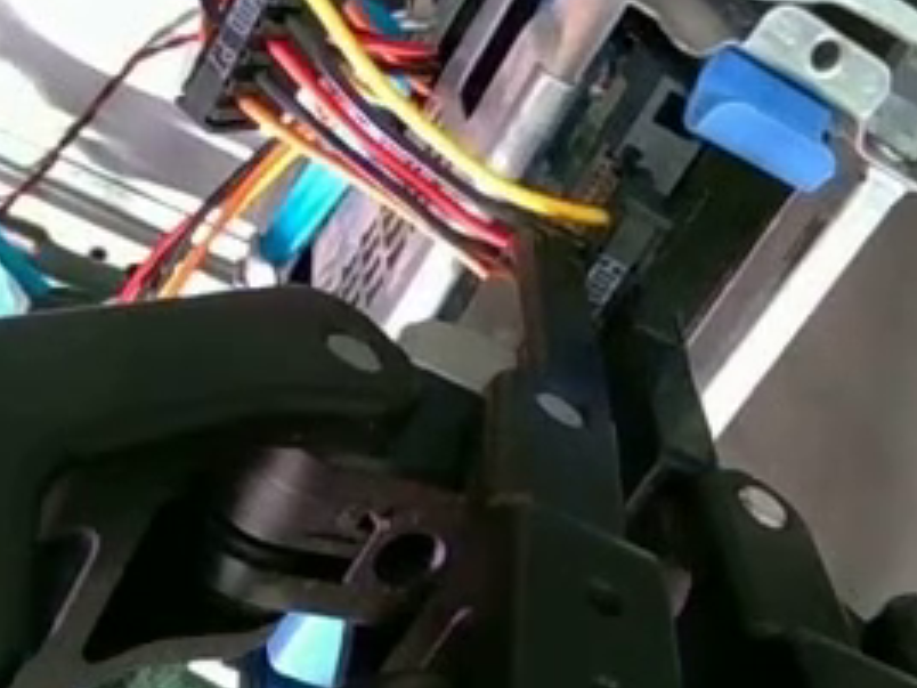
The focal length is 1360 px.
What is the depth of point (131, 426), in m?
0.091
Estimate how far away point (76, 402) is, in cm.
9.0
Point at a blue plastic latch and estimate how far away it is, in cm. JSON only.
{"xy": [747, 114], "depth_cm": 14.7}
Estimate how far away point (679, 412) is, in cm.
13.9
